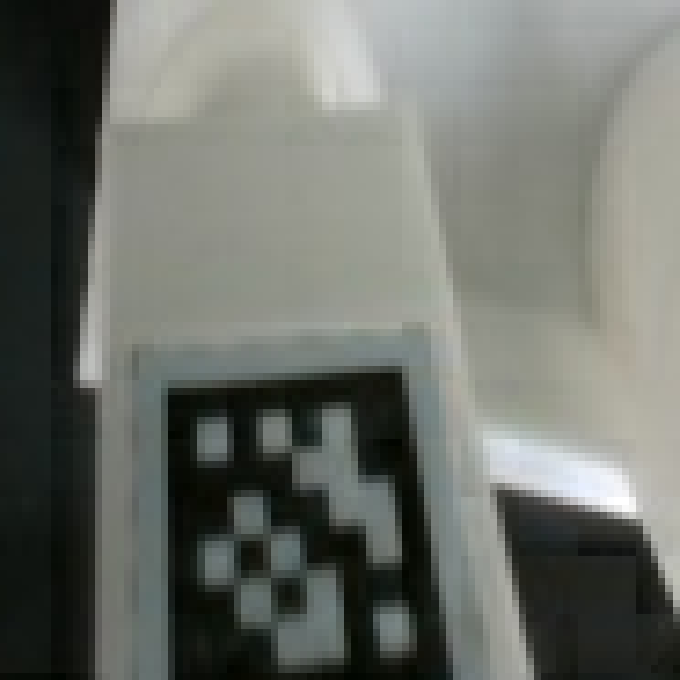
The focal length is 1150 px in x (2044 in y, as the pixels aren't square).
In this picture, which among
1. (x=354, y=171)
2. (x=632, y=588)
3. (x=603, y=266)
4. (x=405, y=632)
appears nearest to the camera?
(x=405, y=632)

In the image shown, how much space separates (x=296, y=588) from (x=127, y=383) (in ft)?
0.06

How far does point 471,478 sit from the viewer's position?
8.4cm

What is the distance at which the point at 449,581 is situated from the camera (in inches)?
3.14

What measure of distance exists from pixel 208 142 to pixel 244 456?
22 mm

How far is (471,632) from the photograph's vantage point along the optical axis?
0.08 m

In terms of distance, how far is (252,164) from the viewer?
0.326 feet

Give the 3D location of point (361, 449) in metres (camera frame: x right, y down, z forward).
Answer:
(0.002, 0.005, 0.085)

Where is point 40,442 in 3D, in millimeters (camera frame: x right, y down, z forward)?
(-41, 8, 158)

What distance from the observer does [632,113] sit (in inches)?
6.09

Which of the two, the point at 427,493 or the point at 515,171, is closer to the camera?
the point at 427,493

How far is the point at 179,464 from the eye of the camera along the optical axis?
8.4 cm

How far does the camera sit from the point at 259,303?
91 mm

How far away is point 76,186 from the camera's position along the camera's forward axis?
151mm

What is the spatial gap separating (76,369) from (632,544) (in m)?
0.08

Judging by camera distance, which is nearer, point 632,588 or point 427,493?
point 427,493

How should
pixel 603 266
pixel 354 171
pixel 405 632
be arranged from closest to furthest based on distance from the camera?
1. pixel 405 632
2. pixel 354 171
3. pixel 603 266

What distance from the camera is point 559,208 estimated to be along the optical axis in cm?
15.9

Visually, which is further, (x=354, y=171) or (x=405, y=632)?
(x=354, y=171)

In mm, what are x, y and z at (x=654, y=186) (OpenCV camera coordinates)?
(40, -11, 144)

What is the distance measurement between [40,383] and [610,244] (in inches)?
3.04

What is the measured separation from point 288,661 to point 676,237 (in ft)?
0.25
